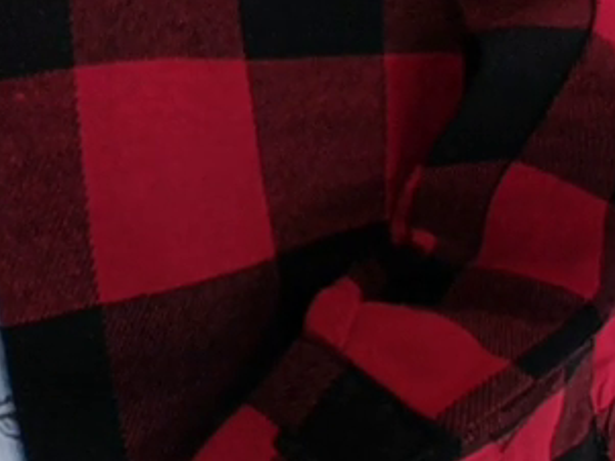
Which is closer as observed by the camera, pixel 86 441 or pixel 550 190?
pixel 86 441

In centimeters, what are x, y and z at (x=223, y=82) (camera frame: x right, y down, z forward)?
(-1.5, -2.7, 12.4)

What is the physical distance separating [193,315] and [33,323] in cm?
2.9

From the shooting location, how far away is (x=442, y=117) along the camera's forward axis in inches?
6.32

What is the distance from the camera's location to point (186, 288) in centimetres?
12.1

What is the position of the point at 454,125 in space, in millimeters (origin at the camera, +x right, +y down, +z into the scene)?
(31, -23, 147)

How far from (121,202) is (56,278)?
0.053 feet

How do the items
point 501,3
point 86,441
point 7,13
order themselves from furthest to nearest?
point 501,3, point 86,441, point 7,13

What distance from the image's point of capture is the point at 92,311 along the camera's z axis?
111 mm

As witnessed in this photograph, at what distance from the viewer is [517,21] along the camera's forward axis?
5.32 inches

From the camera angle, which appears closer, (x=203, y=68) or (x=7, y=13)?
(x=7, y=13)

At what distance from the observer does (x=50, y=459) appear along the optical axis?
110 mm

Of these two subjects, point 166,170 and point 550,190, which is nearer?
point 166,170

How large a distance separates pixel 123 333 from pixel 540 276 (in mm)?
88

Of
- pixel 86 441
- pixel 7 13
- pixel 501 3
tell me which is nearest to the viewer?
pixel 7 13

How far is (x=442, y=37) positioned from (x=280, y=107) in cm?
4.5

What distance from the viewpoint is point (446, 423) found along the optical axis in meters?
0.110

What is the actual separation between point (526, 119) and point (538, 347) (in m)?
0.051

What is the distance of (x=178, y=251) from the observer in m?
0.119

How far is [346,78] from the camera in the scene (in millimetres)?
146

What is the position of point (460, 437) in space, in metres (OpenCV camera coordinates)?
(0.025, 0.034, 0.108)

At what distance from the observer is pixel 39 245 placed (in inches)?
4.09

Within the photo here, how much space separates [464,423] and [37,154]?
80mm
